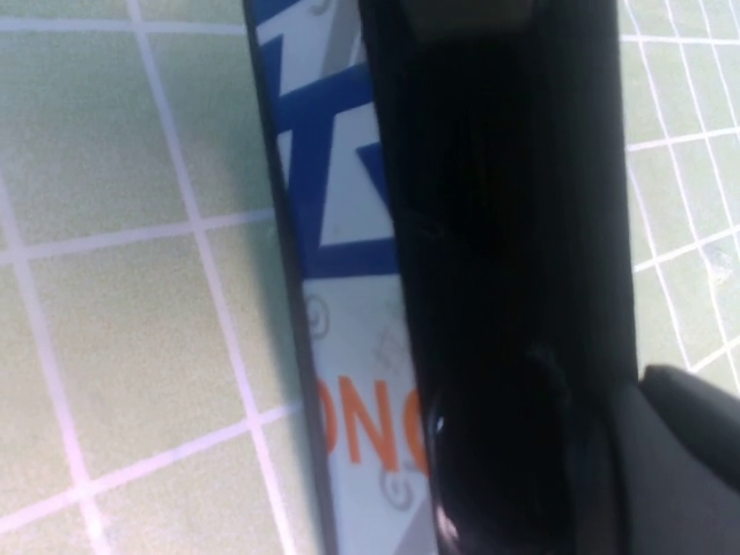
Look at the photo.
**The spot at pixel (31, 197) is how far from the camera? Use m. No need to be exact.**
0.14

**The spot at pixel (649, 513) is how far from the camera? Use m. No need to be exact.**
0.07

**The spot at pixel (308, 348) is how far from the camera? Use m. No need to be exact.**
0.16

**The spot at pixel (673, 111) is how far from the camera? Use m. No need to be exact.**
0.34

**The spot at pixel (138, 211) is how far from the camera? Use m. No need to be exact.**
0.16

